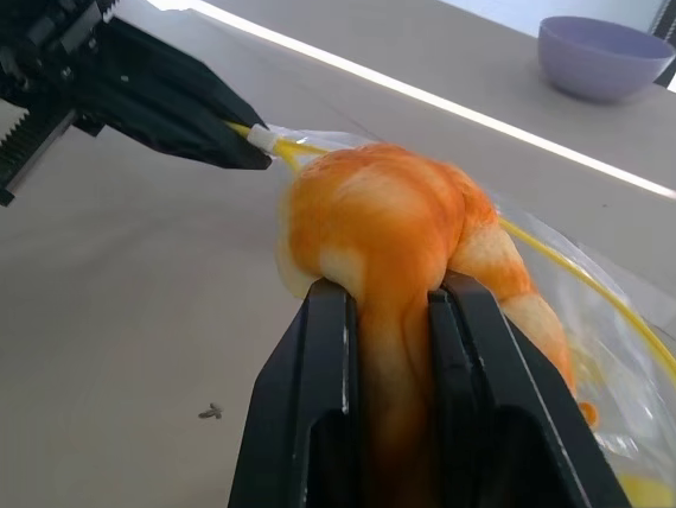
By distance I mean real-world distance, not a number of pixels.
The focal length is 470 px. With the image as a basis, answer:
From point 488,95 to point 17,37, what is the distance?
1.297 feet

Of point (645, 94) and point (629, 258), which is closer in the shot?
point (629, 258)

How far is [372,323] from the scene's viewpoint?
0.243 ft

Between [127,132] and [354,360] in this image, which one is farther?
[127,132]

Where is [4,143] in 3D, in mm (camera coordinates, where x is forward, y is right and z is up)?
(155, -112, 37)

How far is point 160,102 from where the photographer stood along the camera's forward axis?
157 mm

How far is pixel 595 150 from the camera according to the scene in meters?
0.38

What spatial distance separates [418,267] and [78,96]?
0.445ft

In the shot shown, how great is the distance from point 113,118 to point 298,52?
0.35 m

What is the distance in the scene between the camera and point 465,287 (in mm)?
80

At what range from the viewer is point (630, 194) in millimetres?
334

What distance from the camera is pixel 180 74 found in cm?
15.8

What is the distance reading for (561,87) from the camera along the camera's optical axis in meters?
0.47

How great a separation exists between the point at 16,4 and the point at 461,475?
17.0 cm

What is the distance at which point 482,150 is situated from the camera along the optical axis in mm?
360

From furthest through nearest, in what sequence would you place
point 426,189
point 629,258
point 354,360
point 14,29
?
point 629,258 → point 14,29 → point 426,189 → point 354,360

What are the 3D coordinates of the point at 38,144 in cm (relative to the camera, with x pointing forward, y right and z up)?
(15.7, -10.2, 3.7)

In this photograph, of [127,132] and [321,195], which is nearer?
[321,195]

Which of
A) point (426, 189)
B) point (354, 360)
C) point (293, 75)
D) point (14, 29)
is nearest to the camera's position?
point (354, 360)

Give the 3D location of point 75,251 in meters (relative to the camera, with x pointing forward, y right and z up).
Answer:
(0.228, -0.129, 0.001)

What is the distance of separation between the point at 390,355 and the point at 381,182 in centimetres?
3.3

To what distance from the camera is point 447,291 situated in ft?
0.26
